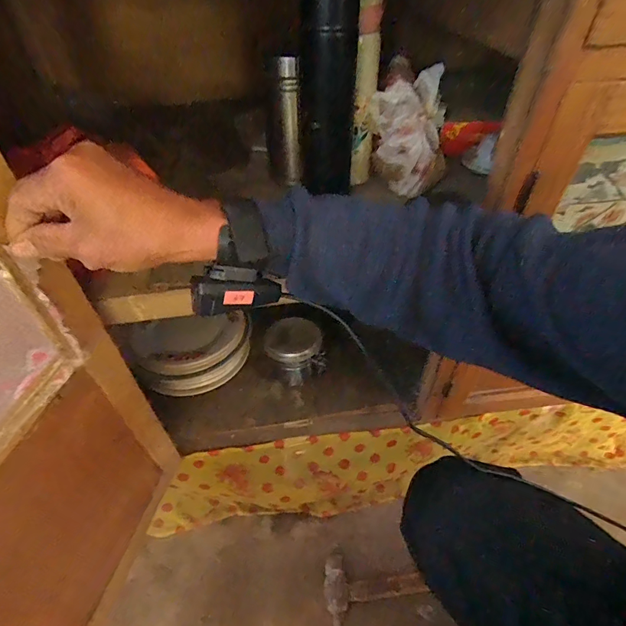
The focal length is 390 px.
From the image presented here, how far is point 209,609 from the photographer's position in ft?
2.176

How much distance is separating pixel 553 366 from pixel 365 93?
0.372 meters

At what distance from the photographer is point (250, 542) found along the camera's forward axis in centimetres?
73.3

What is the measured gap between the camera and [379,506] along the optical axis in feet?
2.538

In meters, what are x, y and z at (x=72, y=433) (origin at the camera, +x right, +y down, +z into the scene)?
(-0.232, 0.117, 0.377)

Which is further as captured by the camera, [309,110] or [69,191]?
[309,110]

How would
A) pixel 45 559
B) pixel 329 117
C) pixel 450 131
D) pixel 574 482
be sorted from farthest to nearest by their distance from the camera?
pixel 574 482 → pixel 450 131 → pixel 329 117 → pixel 45 559

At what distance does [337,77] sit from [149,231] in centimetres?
31.7

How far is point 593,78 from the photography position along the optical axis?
0.970 feet

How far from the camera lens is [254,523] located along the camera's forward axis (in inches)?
29.64

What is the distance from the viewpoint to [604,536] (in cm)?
44.7

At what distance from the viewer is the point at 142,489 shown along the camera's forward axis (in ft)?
1.695

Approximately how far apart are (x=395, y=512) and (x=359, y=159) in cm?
65.5

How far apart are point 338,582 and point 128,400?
19.19 inches

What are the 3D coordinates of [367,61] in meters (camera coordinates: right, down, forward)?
(0.062, -0.290, 0.451)

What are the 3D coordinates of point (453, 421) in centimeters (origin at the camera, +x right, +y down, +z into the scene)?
(24.0, 18.5, 66.5)

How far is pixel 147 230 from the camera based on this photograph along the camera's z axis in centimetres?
26.0

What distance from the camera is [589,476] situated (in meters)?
0.819

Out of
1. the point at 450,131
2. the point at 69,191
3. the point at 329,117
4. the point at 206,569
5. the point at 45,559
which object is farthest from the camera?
the point at 206,569

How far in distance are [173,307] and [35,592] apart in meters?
0.294

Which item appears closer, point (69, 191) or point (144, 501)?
point (69, 191)

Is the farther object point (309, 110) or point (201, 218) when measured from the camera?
point (309, 110)

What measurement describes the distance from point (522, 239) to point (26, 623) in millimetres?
539
